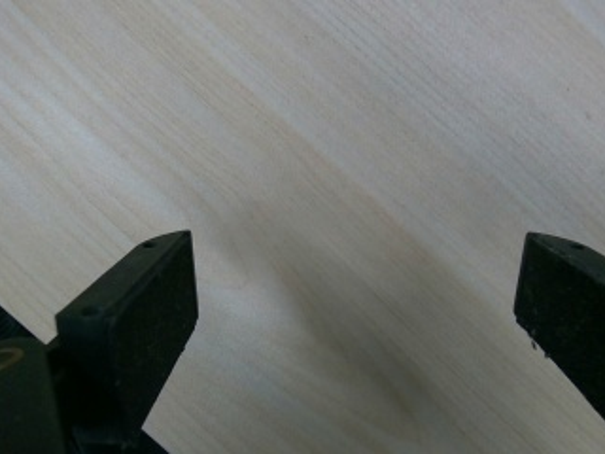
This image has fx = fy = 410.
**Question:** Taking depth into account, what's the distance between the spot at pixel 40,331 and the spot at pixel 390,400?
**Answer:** 12.1 cm

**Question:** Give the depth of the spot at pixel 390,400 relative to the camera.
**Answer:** 13.6 cm

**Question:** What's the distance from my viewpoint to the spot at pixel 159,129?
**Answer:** 13.4 cm

